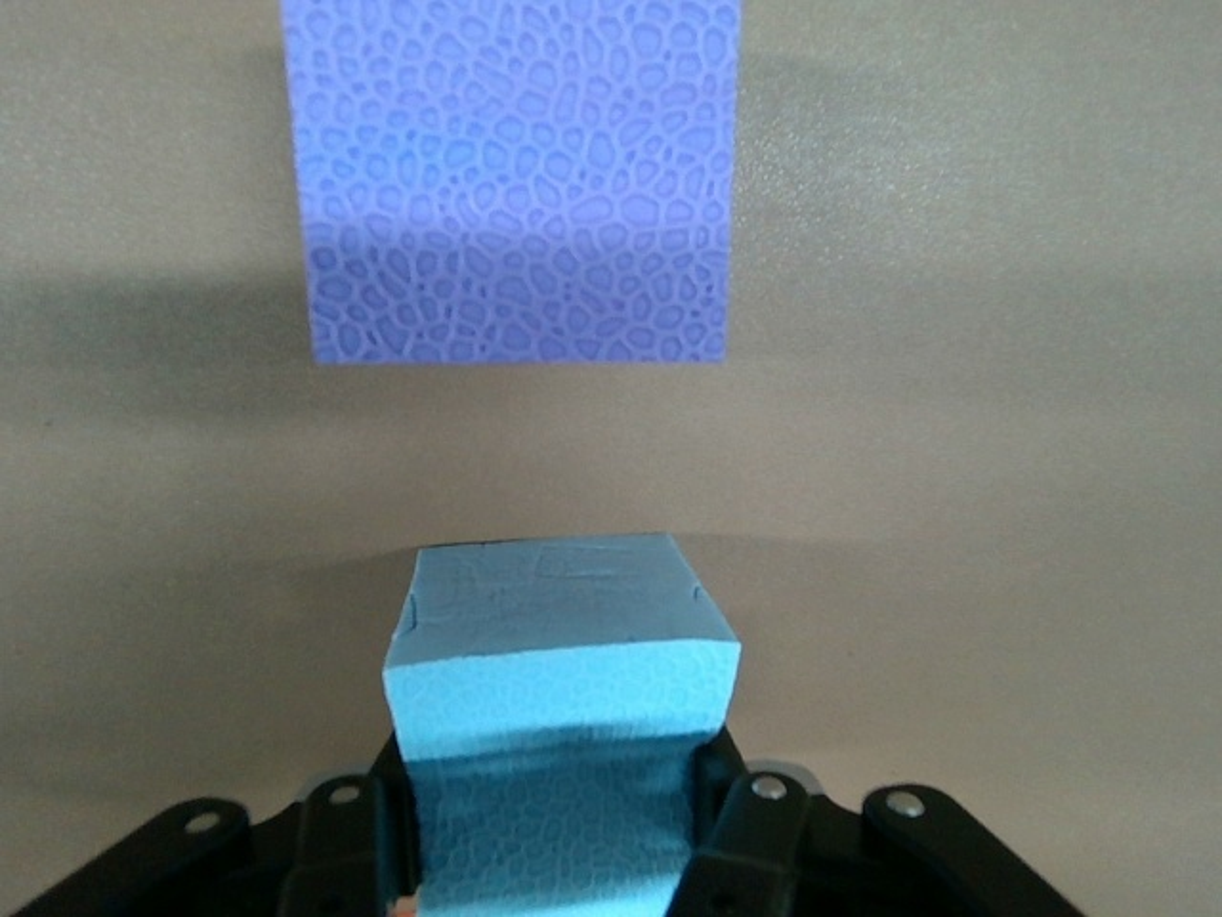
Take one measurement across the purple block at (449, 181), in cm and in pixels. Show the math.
True size ≈ 5.8 cm
Endpoints: (296, 181), (732, 181)
Size in the image = 732 - 296 = 436 px
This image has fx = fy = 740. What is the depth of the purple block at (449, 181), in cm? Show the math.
Distance from the camera = focal length * true size / size in the image = 740 * 5.8 / 436 = 9.8 cm
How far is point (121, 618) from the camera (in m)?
0.170
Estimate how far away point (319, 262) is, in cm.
9.9
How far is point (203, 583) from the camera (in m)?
0.170
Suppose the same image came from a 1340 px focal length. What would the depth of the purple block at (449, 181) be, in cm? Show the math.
Distance from the camera = focal length * true size / size in the image = 1340 * 5.8 / 436 = 17.8 cm
